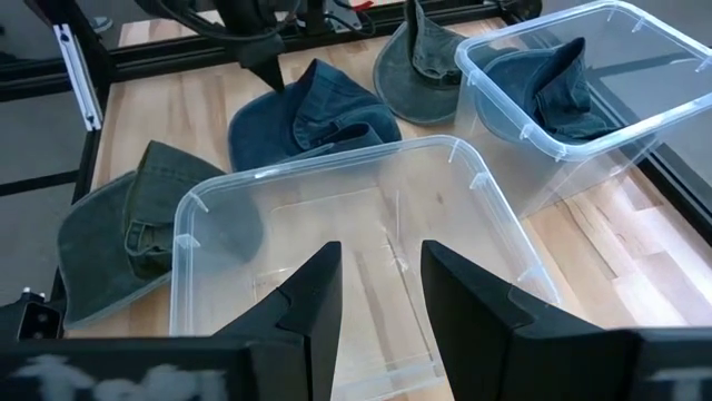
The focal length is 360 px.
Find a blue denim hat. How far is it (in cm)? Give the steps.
Location: (325, 118)
Endpoints: (229, 124), (375, 96)
Span in pixels = √((375 - 229)² + (124 - 96)²) = 149 px
Physical span ≈ 21.5 cm
Distance = focal length · physical span / span in pixels = 360 · 21.5 / 149 = 51.9 cm
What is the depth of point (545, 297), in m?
0.240
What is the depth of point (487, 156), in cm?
42.4
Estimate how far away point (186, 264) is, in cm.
26.2
